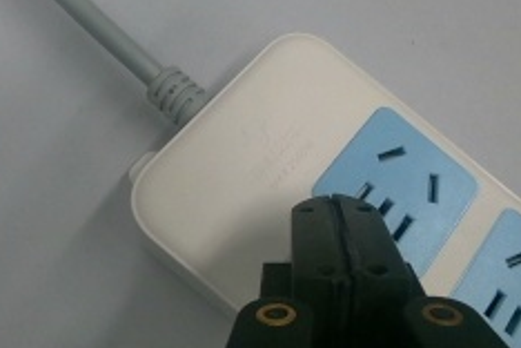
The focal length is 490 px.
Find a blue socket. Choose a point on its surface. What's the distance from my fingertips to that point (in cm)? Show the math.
Where the fingertips would meet: pixel (328, 237), depth ≈ 11.4 cm
Blue socket: pixel (395, 184), depth ≈ 12.2 cm
Ahead = object depth − fingertip depth = 12.2 − 11.4 = 0.8 cm
Right of the fingertips ≈ 1.8 cm
Down from the fingertips ≈ -1.3 cm
Distance = √(ahead² + right² + down²) = √(0.8² + 1.8² + (-1.3)²) = 2.4 cm
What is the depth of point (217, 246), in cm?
11.0
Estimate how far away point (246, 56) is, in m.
0.156
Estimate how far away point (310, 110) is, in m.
0.123
